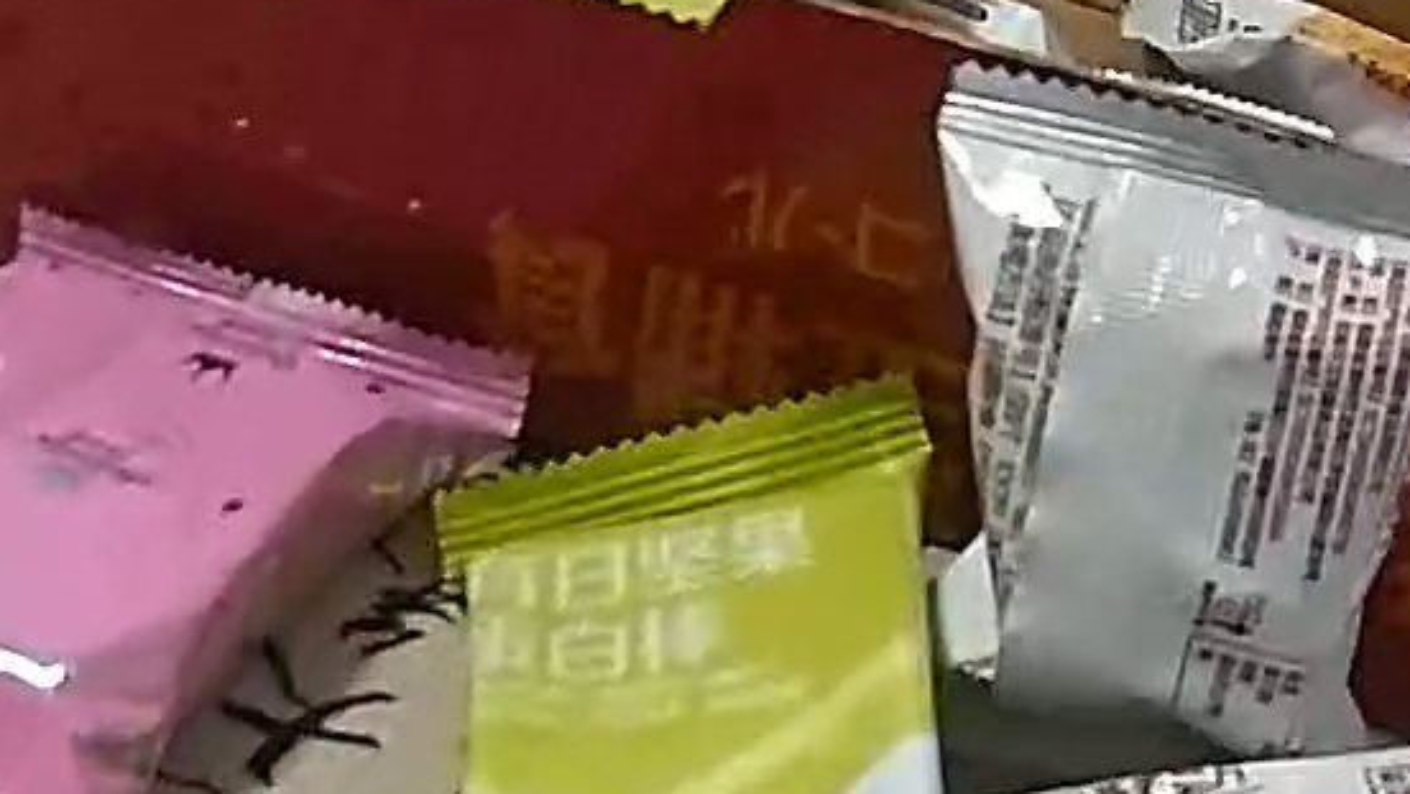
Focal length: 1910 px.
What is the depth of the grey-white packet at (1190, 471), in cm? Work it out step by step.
Real size ≈ 6.0 cm
Endpoints: (1137, 707), (1271, 112)
Apparent size = √((1271 − 1137)² + (707 − 112)²) = 610 px
Depth = focal length × real size ÷ apparent size = 1910 × 6.0 ÷ 610 = 18.8 cm
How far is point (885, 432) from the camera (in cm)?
19.9
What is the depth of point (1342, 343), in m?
0.170
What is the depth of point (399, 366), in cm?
22.1
